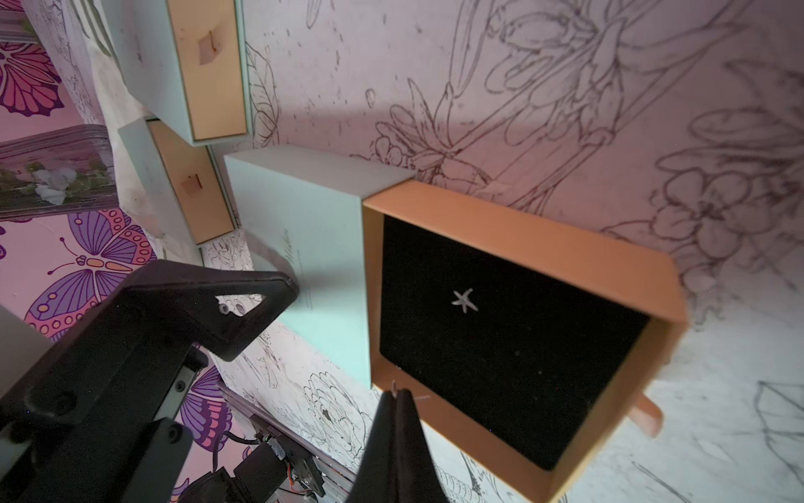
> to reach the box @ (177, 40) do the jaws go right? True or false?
false
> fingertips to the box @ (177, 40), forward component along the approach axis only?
9 centimeters
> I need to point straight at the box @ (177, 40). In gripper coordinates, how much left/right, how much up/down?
left by 10 centimeters, then up by 11 centimeters
